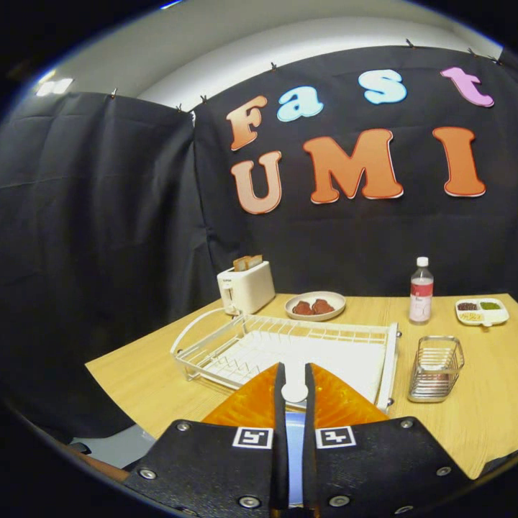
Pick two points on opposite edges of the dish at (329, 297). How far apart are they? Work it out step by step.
Real size ≈ 19.0 cm
Edge pixels: (284, 306), (344, 306)
Apparent size = 344 − 284 = 60 px
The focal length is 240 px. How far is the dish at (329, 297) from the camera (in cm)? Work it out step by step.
Distance from the camera = focal length × real size ÷ apparent size = 240 × 19.0 ÷ 60 = 76.0 cm
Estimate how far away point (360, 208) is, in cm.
80.2
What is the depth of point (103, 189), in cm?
67.2
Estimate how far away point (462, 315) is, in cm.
48.3
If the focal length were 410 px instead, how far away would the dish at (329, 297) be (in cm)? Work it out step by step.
Distance from the camera = focal length × real size ÷ apparent size = 410 × 19.0 ÷ 60 = 129.8 cm
